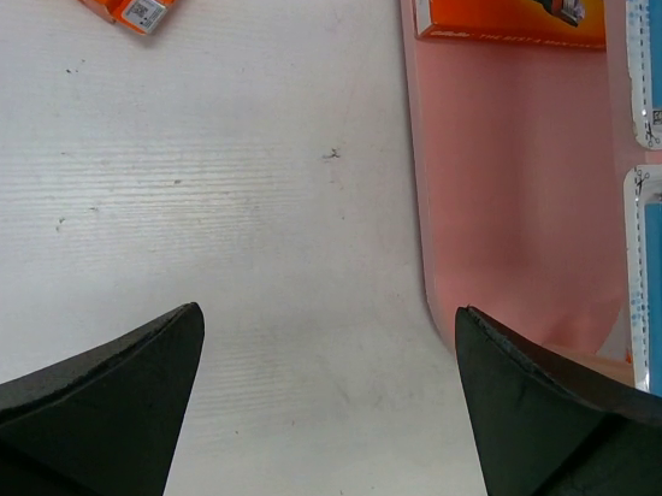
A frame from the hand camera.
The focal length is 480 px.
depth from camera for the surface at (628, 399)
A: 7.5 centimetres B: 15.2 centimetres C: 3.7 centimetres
A: 7.5 centimetres
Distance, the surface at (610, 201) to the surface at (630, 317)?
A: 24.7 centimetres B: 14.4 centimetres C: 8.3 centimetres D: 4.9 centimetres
A: 24.7 centimetres
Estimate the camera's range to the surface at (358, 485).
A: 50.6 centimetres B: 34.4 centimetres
B: 34.4 centimetres
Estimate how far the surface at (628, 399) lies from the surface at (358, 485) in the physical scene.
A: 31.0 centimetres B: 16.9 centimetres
A: 31.0 centimetres
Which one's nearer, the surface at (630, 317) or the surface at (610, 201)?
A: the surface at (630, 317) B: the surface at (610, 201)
A: the surface at (630, 317)
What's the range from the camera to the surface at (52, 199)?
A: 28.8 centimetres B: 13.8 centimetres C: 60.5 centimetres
A: 28.8 centimetres
